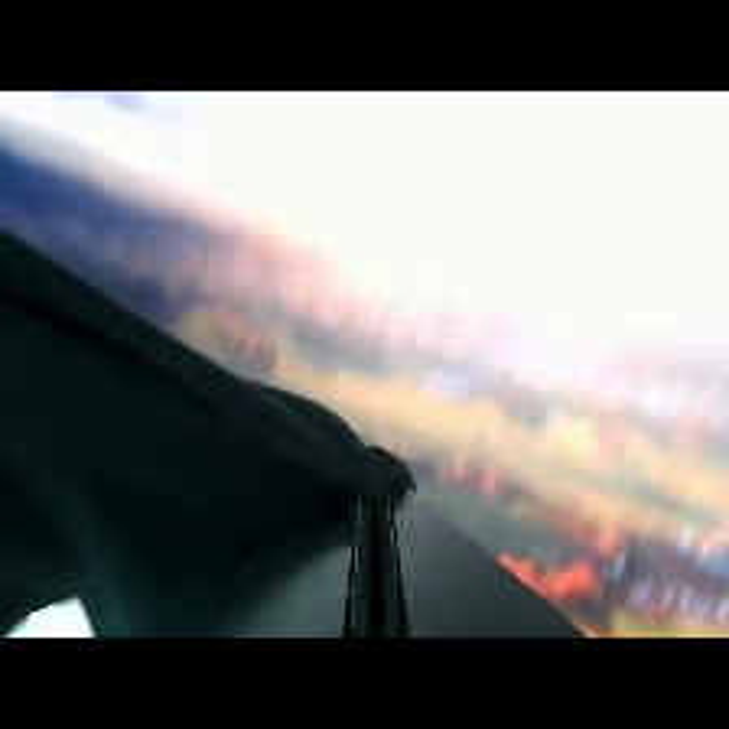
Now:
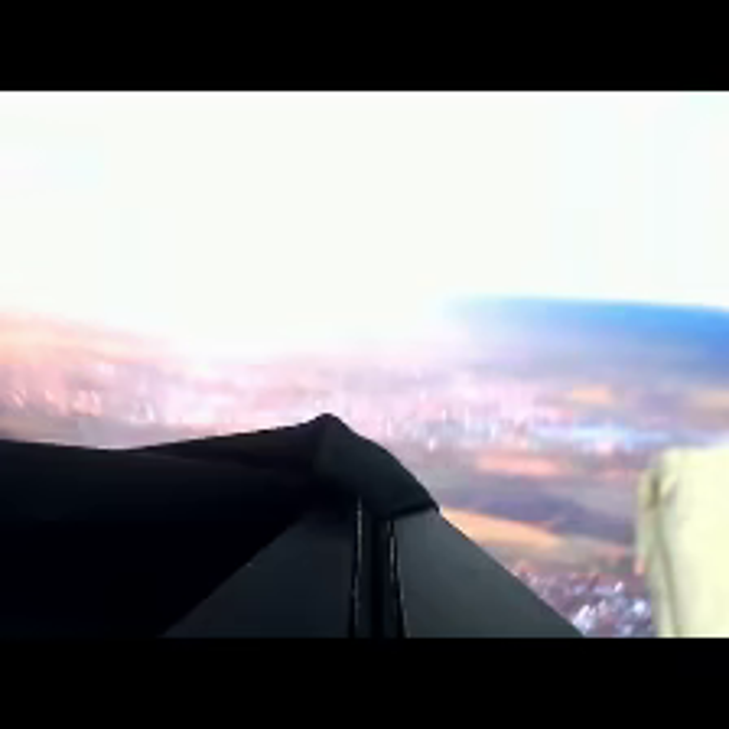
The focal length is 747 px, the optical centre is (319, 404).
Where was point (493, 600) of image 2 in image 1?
on the gripper
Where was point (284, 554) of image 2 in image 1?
on the gripper
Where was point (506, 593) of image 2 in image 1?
on the gripper
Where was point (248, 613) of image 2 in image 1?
on the gripper
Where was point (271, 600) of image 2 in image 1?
on the gripper
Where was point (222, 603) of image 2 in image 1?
on the gripper
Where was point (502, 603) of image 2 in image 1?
on the gripper
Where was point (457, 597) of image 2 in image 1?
on the gripper
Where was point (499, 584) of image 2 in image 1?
on the gripper
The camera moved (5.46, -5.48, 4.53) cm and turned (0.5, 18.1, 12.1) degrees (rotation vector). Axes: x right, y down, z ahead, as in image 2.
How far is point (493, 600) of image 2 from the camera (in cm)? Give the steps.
Same point in image 1: it moves with the camera, so can't triangulate
Depth by eye ≈ 11.3 cm
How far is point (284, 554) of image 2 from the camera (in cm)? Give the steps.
Same point in image 1: it moves with the camera, so can't triangulate
Depth by eye ≈ 13.1 cm
